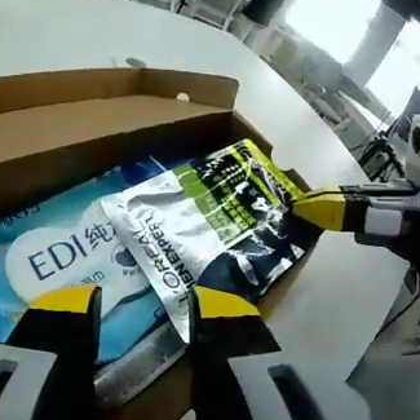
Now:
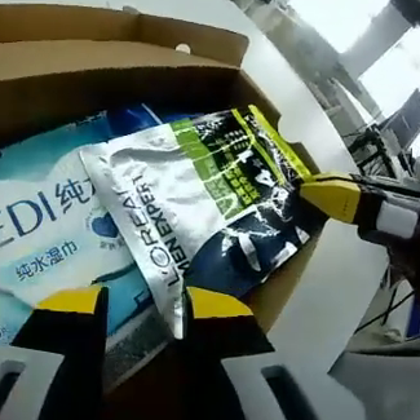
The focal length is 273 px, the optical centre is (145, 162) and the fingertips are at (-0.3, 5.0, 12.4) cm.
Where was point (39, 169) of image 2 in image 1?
[70, 218]
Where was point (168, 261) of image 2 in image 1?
[178, 283]
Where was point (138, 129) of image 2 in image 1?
[147, 178]
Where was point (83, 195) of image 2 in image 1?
[106, 235]
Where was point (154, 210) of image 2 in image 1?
[164, 243]
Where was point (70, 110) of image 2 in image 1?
[91, 167]
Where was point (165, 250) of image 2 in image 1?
[175, 274]
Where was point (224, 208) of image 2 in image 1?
[223, 235]
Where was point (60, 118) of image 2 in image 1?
[83, 174]
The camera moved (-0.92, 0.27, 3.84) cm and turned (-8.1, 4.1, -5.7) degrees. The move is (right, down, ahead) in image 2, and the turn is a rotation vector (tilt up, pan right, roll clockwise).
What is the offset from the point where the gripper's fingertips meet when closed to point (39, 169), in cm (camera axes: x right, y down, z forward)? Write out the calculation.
Match in image 1: (70, 218)
Lens distortion: small
With the camera's turn undone = (70, 218) rotated by (8.1, -4.1, 5.7) degrees = (47, 171)
Parallax in x = 47 - 39 = 8 px, too small to triangulate
Depth ≈ 13.7 cm
Right of the camera ≈ -5.6 cm
Down from the camera ≈ 0.4 cm
Offset = (right, down, depth) - fingertips = (-5.6, 0.4, 13.7) - (-0.3, 5.0, 12.4) = (-5.3, -4.6, 1.3) cm
If I closed now, would that point be between the fingertips? no
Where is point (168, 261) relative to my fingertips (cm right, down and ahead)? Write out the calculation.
Match in image 1: (178, 283)
Lens distortion: too large to triangulate
Depth ≈ 13.3 cm
Right of the camera ≈ 1.2 cm
Down from the camera ≈ 5.1 cm
Offset = (right, down, depth) - fingertips = (1.2, 5.1, 13.3) - (-0.3, 5.0, 12.4) = (1.5, 0.1, 0.9) cm
If I closed now, would that point be between the fingertips? maybe
